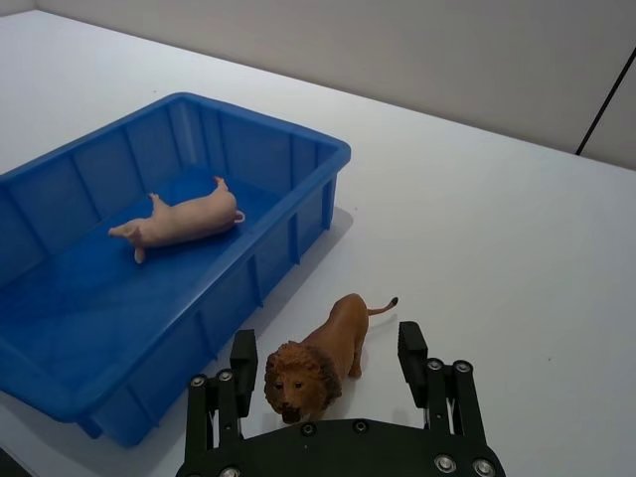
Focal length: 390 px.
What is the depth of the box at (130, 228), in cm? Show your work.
Real size ≈ 17.5 cm
Endpoints: (45, 154), (240, 325)
Size in pixels = √((240 - 45)² + (325 - 154)²) = 259 px
Distance from the camera = focal length × real size / size in pixels = 390 × 17.5 / 259 = 26.4 cm
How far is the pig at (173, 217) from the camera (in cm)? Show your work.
Real size ≈ 8.4 cm
Endpoints: (121, 237), (234, 195)
Size in pixels = √((234 - 121)² + (237 - 195)²) = 121 px
Distance from the camera = focal length × real size / size in pixels = 390 × 8.4 / 121 = 27.1 cm
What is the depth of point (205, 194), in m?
0.345
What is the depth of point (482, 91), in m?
0.484
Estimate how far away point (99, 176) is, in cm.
29.3
